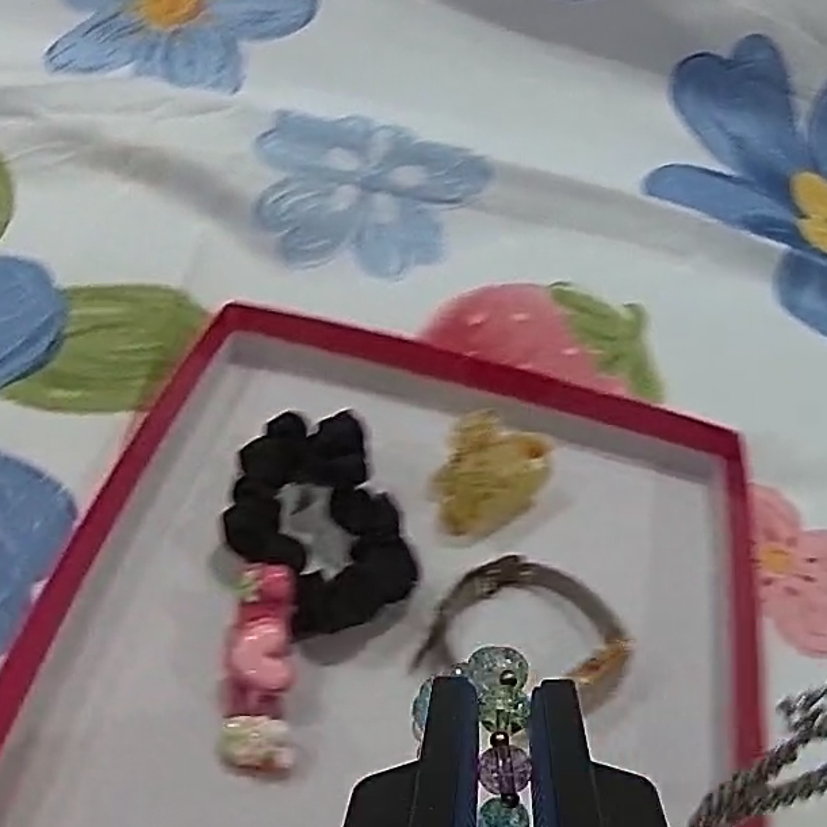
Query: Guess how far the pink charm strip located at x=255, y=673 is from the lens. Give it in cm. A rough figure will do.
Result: 22 cm
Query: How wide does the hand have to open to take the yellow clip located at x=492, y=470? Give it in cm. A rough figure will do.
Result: 4 cm
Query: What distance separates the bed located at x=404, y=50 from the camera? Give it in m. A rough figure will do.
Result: 0.41 m
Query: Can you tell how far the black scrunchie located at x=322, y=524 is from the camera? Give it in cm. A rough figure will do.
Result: 27 cm
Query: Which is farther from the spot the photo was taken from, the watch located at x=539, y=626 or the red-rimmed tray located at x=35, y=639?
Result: the watch
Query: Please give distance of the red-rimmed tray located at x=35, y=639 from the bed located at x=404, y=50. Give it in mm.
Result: 358 mm
